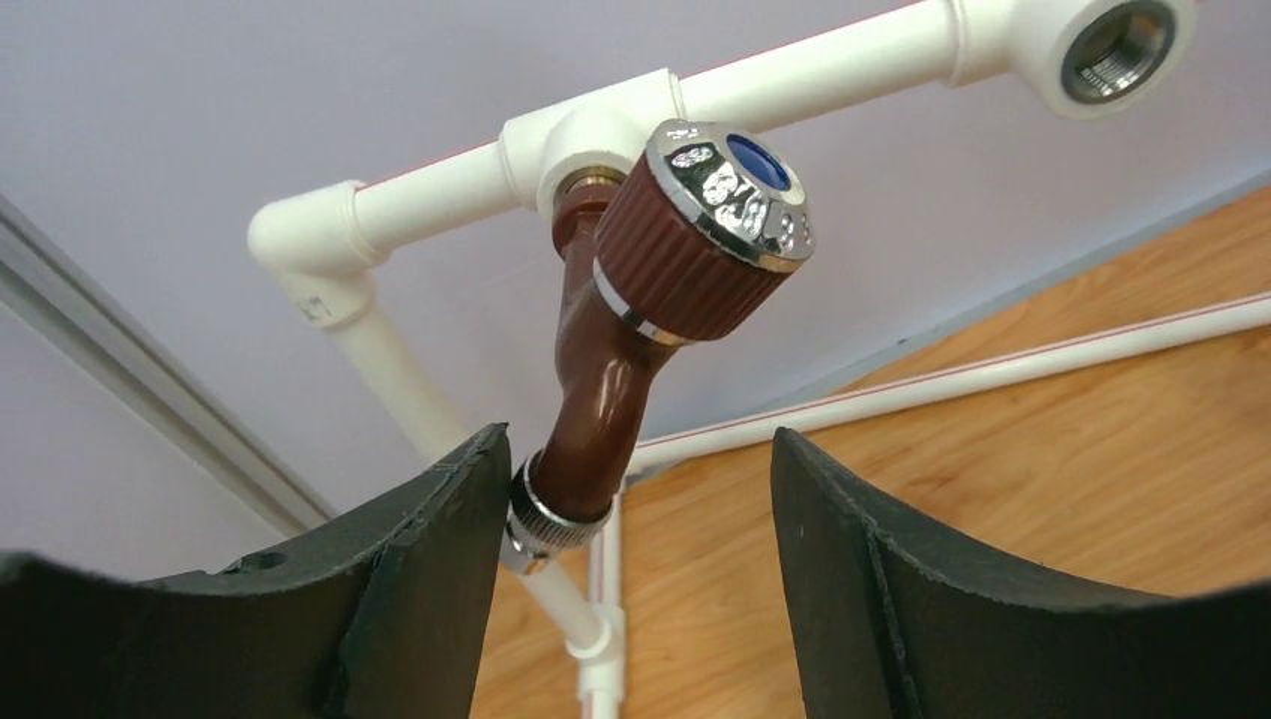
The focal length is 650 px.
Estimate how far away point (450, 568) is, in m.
0.100
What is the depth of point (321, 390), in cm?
50.1
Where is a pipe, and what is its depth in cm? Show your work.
Position in the image: (889, 53)
Opposite edges: (687, 112), (956, 32)
Apparent size = sqrt((956 - 687)^2 + (112 - 32)^2) = 281 px
Actual size ≈ 8.3 cm
Distance = focal length * actual size / apparent size = 650 * 8.3 / 281 = 19.2 cm
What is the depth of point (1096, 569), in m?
0.432
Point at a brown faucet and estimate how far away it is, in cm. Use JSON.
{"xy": [681, 240], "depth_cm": 11.6}
